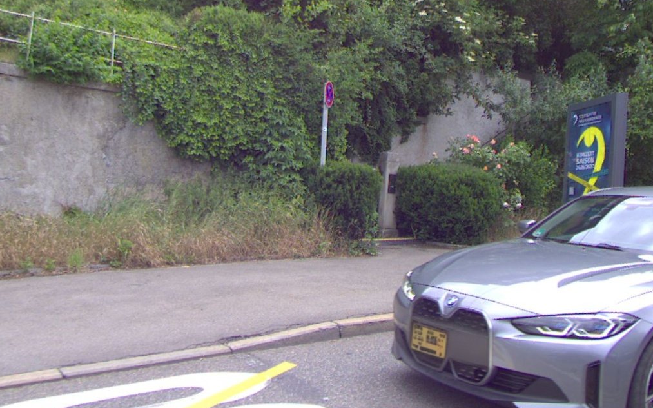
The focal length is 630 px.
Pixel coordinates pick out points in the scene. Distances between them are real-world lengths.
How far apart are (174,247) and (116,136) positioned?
7.85 feet

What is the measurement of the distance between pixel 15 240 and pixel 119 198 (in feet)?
8.09

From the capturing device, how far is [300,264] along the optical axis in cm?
884

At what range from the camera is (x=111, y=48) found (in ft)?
32.8

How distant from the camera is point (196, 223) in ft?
29.3

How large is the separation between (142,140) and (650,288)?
26.1ft

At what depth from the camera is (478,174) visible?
1224 centimetres

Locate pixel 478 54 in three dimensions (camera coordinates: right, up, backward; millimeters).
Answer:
(3339, 3203, -14427)

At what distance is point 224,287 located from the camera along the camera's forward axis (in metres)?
7.00

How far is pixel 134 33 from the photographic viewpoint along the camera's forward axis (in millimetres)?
10542

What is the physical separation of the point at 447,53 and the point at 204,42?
651 centimetres

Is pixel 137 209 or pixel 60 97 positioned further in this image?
pixel 60 97

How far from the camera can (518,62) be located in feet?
59.7

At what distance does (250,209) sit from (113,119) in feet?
8.70

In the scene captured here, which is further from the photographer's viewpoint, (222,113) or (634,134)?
(634,134)

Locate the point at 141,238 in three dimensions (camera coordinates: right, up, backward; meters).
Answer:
(-2.54, -0.46, -8.50)

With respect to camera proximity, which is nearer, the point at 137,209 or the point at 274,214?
the point at 137,209

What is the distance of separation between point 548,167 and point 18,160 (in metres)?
10.1

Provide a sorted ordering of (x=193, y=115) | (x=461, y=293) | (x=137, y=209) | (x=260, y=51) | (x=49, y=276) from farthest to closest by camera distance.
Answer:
(x=260, y=51) > (x=193, y=115) > (x=137, y=209) > (x=49, y=276) > (x=461, y=293)

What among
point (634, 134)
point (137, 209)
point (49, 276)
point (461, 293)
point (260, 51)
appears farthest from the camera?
point (634, 134)

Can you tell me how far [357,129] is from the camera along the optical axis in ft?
46.5

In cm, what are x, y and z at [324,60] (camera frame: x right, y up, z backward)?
(-5, 240, -1106)

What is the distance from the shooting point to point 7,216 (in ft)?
24.6
